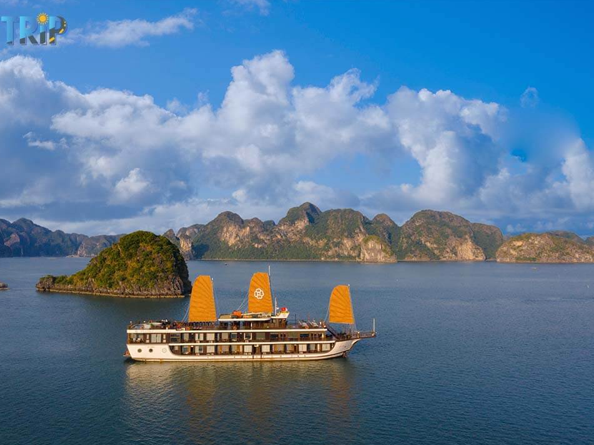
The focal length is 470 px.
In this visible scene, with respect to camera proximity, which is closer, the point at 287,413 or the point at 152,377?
the point at 287,413

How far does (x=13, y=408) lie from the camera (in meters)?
43.4

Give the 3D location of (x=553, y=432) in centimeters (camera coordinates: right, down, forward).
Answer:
(2188, 1799, 4038)

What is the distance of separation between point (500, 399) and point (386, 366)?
1457 cm

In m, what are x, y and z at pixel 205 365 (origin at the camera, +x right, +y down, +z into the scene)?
(-11.50, 18.06, 58.52)

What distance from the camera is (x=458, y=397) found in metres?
47.6

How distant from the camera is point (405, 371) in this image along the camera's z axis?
56133 mm

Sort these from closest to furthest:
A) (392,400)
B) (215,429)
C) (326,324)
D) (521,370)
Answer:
1. (215,429)
2. (392,400)
3. (521,370)
4. (326,324)

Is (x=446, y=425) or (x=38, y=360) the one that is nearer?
(x=446, y=425)

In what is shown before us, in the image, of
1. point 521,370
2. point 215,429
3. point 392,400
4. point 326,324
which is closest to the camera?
point 215,429

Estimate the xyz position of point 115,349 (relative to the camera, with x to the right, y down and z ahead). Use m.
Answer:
(-26.11, 18.32, 66.68)

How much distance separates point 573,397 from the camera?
158 ft

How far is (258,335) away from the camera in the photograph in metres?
61.4

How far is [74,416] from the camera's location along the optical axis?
1653 inches

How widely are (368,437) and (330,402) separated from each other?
7697 mm

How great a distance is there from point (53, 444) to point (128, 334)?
78.3 feet

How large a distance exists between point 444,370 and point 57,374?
45.8 metres

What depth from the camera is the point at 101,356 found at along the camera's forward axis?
62.2 meters

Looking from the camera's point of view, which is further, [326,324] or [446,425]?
[326,324]

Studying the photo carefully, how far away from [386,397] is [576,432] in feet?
54.1

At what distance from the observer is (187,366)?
191 ft

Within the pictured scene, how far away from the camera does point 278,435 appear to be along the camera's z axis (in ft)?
127

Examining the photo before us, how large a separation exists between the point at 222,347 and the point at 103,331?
2951cm
